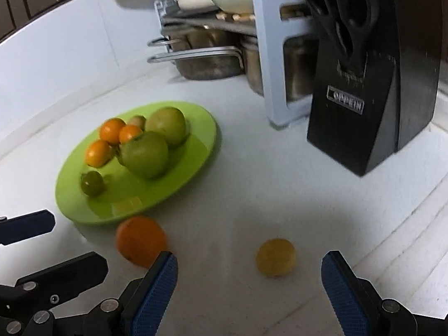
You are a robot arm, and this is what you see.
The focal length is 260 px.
Give the horizontal direction the black knife block located at (374, 74) has to move in to be centred in the image.

left

As the image shows it, is the black knife block located at (374, 74) left or right of the green plate located at (201, 132)?

right

Is the small yellow fruit located at (276, 257) less than 3 inches wide? (yes/no)

yes

How does the green plate located at (201, 132) compare with the black knife block located at (374, 74) in distance from the camera? Answer farther or closer.

farther

Against the small yellow fruit located at (276, 257), is the green plate located at (201, 132) farther from or nearer to the camera? Reply farther or closer.

farther

Compared to the green plate located at (201, 132), does the small yellow fruit located at (276, 257) lie to the left or the right in this wrist-camera image?

right

